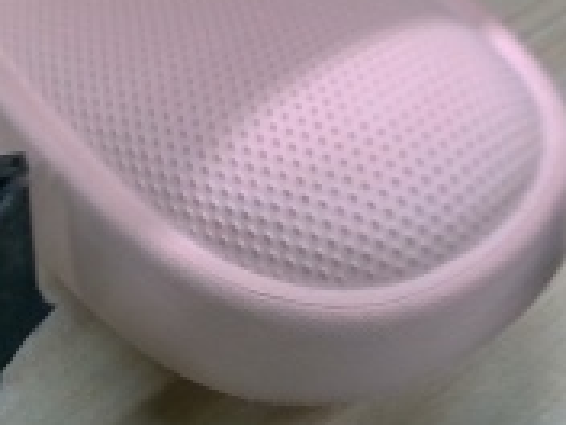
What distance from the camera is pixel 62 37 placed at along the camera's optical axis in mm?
114

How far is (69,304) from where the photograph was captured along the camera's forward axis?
125 mm

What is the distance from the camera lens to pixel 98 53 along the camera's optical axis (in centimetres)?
10.9

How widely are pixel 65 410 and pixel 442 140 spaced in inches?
3.03

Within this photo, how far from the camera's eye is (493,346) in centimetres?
13.3

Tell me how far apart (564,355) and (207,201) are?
0.08 m

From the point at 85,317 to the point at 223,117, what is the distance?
48 millimetres

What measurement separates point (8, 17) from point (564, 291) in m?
0.12

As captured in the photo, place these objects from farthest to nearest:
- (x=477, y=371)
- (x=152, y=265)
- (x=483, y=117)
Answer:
1. (x=477, y=371)
2. (x=483, y=117)
3. (x=152, y=265)

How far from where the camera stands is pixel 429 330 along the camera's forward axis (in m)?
0.10

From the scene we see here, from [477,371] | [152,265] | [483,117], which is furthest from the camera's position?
[477,371]

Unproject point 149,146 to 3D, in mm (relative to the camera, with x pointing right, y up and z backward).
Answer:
(-19, 9, -96)

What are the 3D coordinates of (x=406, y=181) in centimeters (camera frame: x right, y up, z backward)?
(1.8, 0.5, -10.2)

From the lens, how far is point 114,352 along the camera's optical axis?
0.13 metres

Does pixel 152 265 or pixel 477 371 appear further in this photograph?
pixel 477 371

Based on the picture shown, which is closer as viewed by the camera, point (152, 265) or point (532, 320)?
point (152, 265)

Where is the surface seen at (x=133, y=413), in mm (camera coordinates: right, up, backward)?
(-26, -34, -121)

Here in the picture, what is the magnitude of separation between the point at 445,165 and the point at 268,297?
0.111 ft

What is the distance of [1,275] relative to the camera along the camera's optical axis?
0.253ft

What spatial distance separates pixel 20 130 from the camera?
89 millimetres

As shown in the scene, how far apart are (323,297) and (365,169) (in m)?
0.02

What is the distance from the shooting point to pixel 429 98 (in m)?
0.11

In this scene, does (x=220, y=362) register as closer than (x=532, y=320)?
Yes
